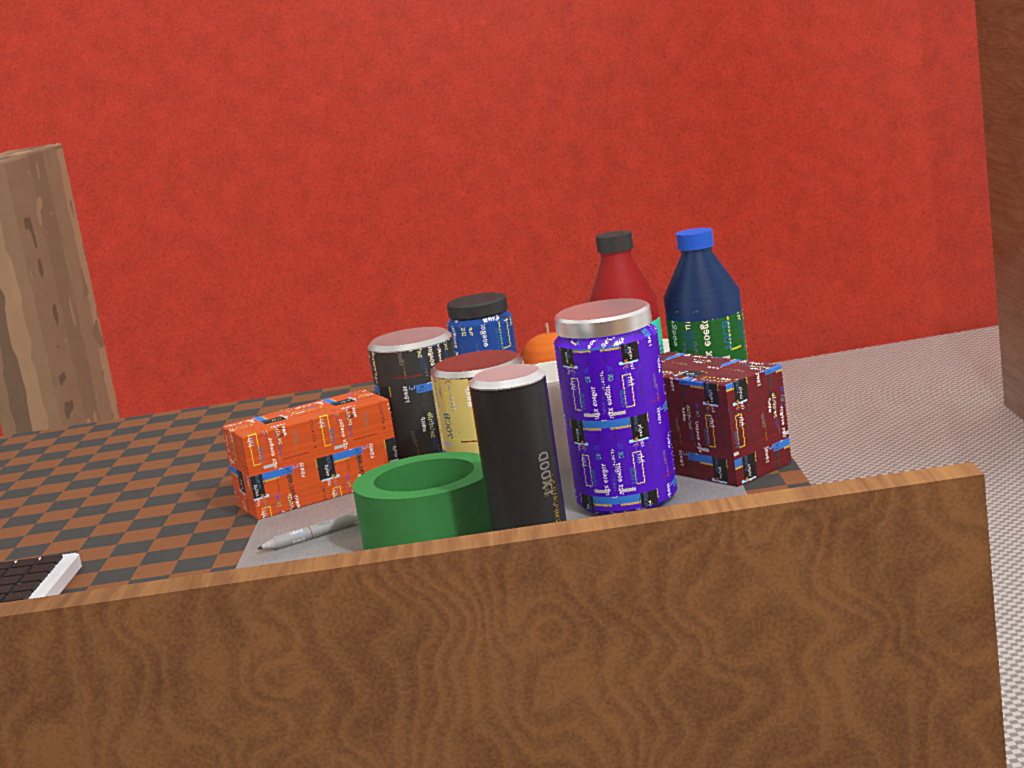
How much farther from the camera is the spot at (x=263, y=99) than the jar located at (x=614, y=406)?
(A) 2038.3 centimeters
(B) 621.9 centimeters
(C) 343.5 centimeters
(D) 1125.9 centimeters
Answer: (C) 343.5 centimeters
i need the depth for the can located at (x=517, y=446)
(A) 56.4 centimeters
(B) 105.7 centimeters
Answer: (B) 105.7 centimeters
what depth is the box located at (x=725, y=417) at
(A) 1200.8 centimeters
(B) 553.1 centimeters
(C) 254.8 centimeters
(D) 117.3 centimeters
Answer: (D) 117.3 centimeters
Which of these two is further from the camera: the spot at (x=564, y=459), the spot at (x=593, y=202)?
(A) the spot at (x=593, y=202)
(B) the spot at (x=564, y=459)
Answer: (A) the spot at (x=593, y=202)
How much distance separates the camera from the spot at (x=90, y=25)?
(A) 714.1 centimeters
(B) 280.4 centimeters
(C) 447.5 centimeters
Answer: (C) 447.5 centimeters
Report the depth value at the spot at (x=18, y=742).
(A) 162.3 centimeters
(B) 346.7 centimeters
(C) 76.0 centimeters
(D) 740.4 centimeters
Answer: (C) 76.0 centimeters
